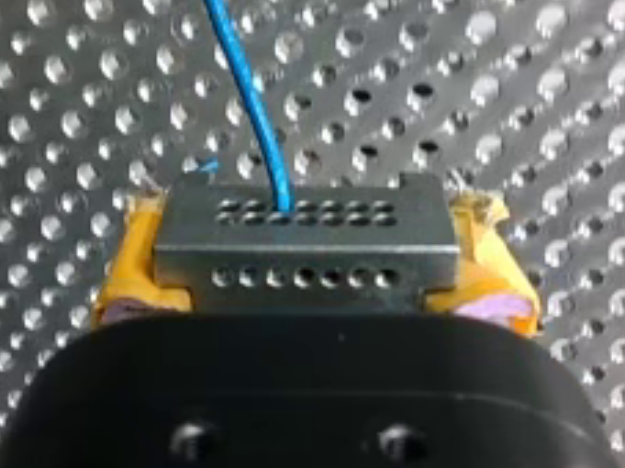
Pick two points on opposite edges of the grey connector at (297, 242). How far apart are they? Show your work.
Actual size: about 4.2 cm
Edges: (158, 241), (455, 245)
Size in pixels = sqrt((455 - 158)^2 + (245 - 241)^2) = 297 px
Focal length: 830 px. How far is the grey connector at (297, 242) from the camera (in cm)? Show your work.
Depth = focal length * actual size / size in pixels = 830 * 4.2 / 297 = 11.7 cm
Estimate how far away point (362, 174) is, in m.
0.28
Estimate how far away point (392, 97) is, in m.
0.26
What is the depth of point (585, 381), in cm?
29.6
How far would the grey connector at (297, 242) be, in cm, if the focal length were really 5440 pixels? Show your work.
Depth = focal length * actual size / size in pixels = 5440 * 4.2 / 297 = 76.9 cm
